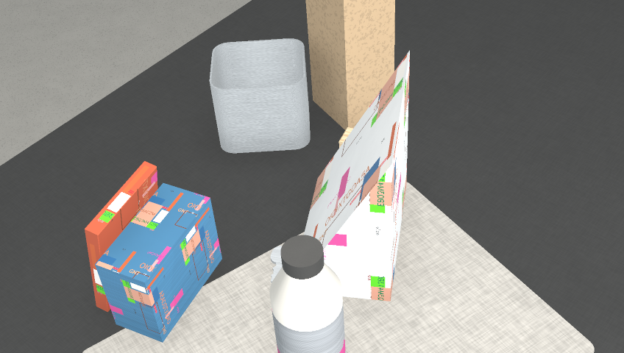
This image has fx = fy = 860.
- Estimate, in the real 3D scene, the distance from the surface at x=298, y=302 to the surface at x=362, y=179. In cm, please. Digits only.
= 13.0
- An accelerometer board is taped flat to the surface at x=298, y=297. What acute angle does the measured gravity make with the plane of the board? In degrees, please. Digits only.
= 26
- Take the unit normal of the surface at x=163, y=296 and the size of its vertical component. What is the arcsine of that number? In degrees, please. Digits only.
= 0
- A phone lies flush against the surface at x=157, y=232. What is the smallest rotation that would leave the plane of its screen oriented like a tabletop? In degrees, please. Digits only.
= 0
